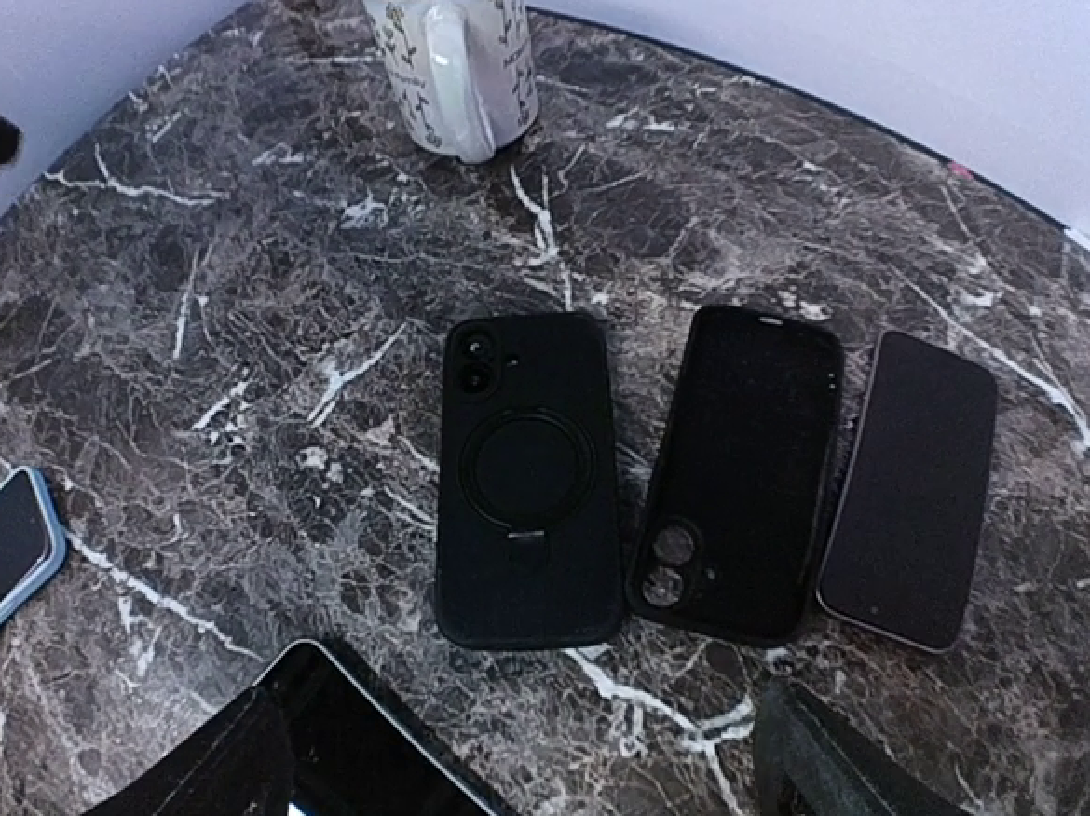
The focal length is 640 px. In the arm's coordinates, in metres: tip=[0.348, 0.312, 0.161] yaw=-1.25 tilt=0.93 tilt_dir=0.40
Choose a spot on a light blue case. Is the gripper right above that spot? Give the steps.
Light blue case: at (51, 559)
Where the gripper would land: (566, 717)
Gap right in the picture: about -0.275 m
Gap up in the picture: about 0.058 m
Picture right, in the arm's axes = (cos(yaw), sin(yaw)) = (cos(-1.25), sin(-1.25)) = (0.315, -0.949)
Picture up, in the arm's axes = (-sin(yaw), cos(yaw)) = (0.949, 0.315)
Move = gap right * picture right + gap up * picture up = -0.275 * (0.315, -0.949) + 0.058 * (0.949, 0.315) = (-0.032, 0.279) m
Goal = tip + move = (0.348, 0.312) + (-0.032, 0.279) = (0.316, 0.591) m
Length of the move = sqrt((-0.032)^2 + 0.279^2) = 0.281 m
Lined up (within 0.02 m)? 0.281 >= 0.02, so no
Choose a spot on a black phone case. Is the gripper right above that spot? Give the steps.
Black phone case: at (738, 485)
Where the gripper would land: (566, 717)
Gap right in the picture: about 0.075 m
Gap up in the picture: about 0.091 m
Picture right, in the arm's axes = (cos(yaw), sin(yaw)) = (cos(-1.25), sin(-1.25)) = (0.315, -0.949)
Picture up, in the arm's axes = (-sin(yaw), cos(yaw)) = (0.949, 0.315)
Move = gap right * picture right + gap up * picture up = 0.075 * (0.315, -0.949) + 0.091 * (0.949, 0.315) = (0.110, -0.043) m
Goal = tip + move = (0.348, 0.312) + (0.110, -0.043) = (0.458, 0.269) m
Length of the move = sqrt(0.110^2 + (-0.043)^2) = 0.118 m
Lined up (within 0.02 m)? 0.118 >= 0.02, so no
